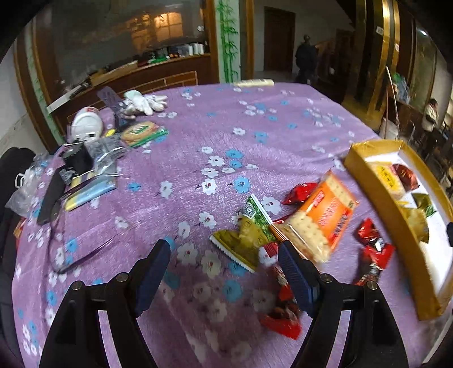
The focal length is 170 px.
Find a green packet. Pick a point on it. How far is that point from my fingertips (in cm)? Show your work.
Where the fingertips would meet: pixel (223, 240), depth ≈ 13.1 cm
Green packet: pixel (241, 245), depth ≈ 14.9 cm
Ahead = object depth - fingertip depth = 14.9 - 13.1 = 1.8 cm
Right of the fingertips ≈ 1.6 cm
Down from the fingertips ≈ 1.0 cm
Total distance = √(ahead² + right² + down²) = √(1.8² + 1.6² + 1.0²) = 2.6 cm
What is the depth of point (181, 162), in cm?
25.2
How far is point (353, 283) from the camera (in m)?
0.13
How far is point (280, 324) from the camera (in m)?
0.11
